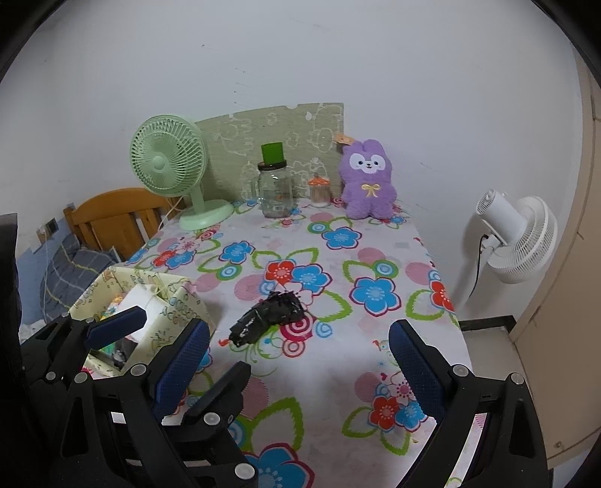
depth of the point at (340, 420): 19.6 cm.
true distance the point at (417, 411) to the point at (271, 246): 40.0 cm.
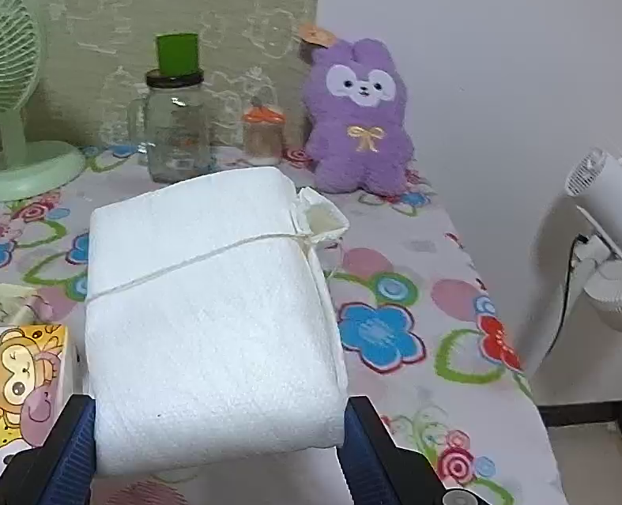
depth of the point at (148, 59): 65.1 cm.
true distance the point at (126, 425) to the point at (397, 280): 39.1 cm.
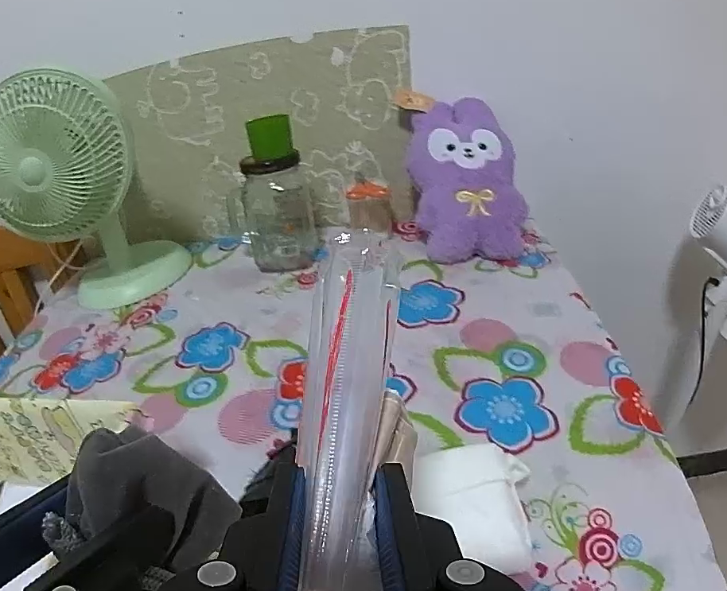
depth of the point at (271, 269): 60.8 cm.
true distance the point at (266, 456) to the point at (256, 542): 27.5 cm.
